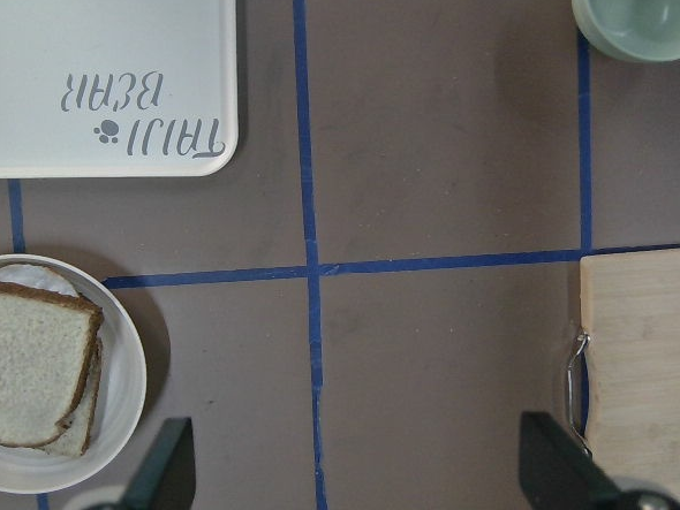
[request] how much distance between gripper fingers and the plate located at (13, 470)
Report lengths in centimetres. Tell me briefly.
[reply] Something like 42 centimetres.
